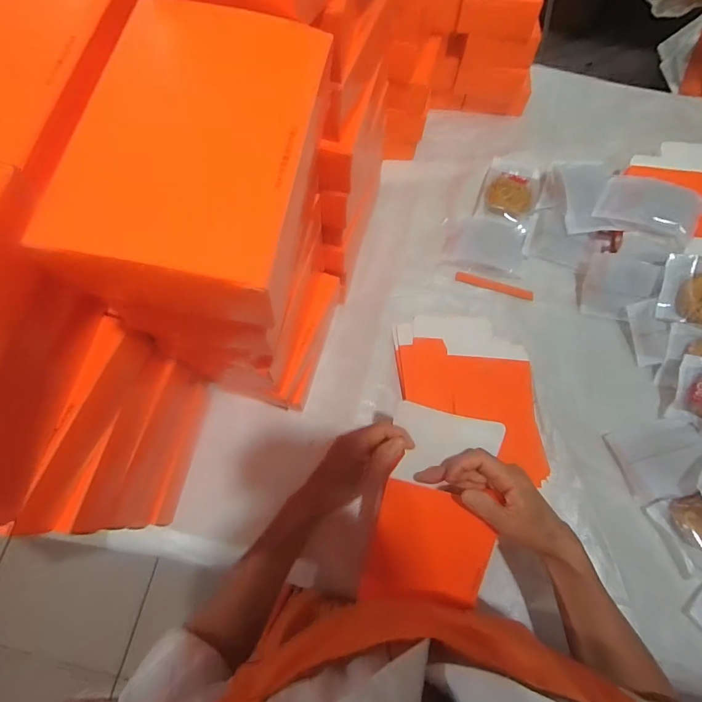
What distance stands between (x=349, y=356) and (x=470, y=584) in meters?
0.318

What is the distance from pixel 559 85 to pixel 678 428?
0.661m

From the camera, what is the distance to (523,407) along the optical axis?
0.548 m

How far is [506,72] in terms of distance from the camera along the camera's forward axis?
0.691m

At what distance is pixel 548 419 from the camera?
55.7 cm

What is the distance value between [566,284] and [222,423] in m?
0.541

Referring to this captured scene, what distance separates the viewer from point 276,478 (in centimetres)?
52.3

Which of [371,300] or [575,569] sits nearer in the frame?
[575,569]

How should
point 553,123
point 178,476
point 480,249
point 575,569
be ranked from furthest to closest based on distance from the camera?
point 553,123
point 480,249
point 178,476
point 575,569

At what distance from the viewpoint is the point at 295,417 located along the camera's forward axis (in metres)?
0.558

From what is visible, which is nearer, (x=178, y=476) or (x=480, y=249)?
(x=178, y=476)

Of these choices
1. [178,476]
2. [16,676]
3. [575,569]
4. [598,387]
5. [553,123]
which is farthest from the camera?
[16,676]

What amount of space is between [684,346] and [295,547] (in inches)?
22.64

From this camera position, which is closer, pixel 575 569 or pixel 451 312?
pixel 575 569

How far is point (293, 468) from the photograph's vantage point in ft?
1.746

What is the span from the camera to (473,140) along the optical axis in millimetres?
758

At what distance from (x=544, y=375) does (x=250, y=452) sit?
0.412 meters

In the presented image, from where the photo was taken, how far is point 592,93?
0.788 m

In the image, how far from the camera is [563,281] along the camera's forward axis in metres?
0.629

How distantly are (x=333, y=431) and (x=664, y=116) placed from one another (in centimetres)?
85.2

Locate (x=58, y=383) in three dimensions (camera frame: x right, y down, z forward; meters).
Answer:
(-0.213, 0.024, 0.300)

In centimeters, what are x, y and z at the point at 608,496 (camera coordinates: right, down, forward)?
(32.2, 18.3, 51.6)

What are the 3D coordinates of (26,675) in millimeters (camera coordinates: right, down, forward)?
(-852, 852, 1080)
